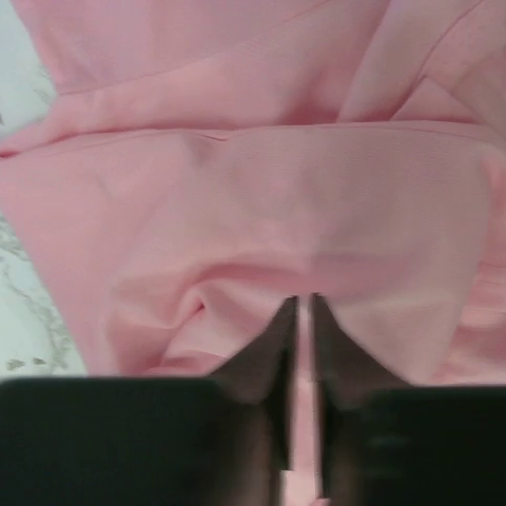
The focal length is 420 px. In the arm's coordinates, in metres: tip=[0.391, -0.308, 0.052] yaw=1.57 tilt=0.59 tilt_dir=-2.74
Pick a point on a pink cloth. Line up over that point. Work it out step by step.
Pink cloth: at (233, 157)
Where the gripper would land: (313, 291)
Offset right in the picture ≈ -0.033 m
Offset up in the picture ≈ 0.050 m
Picture right, in the arm's axes = (cos(yaw), sin(yaw)) = (cos(1.57), sin(1.57)) = (0.001, 1.000)
Picture up, in the arm's axes = (-sin(yaw), cos(yaw)) = (-1.000, 0.001)
Move = offset right × picture right + offset up × picture up = -0.033 × (0.001, 1.000) + 0.050 × (-1.000, 0.001) = (-0.050, -0.033) m
New position = tip + move = (0.391, -0.308) + (-0.050, -0.033) = (0.341, -0.341) m
Length of the move = √((-0.050)² + (-0.033)²) = 0.060 m
Lined up already (within 0.02 m)? 0.060 ≥ 0.02, so no
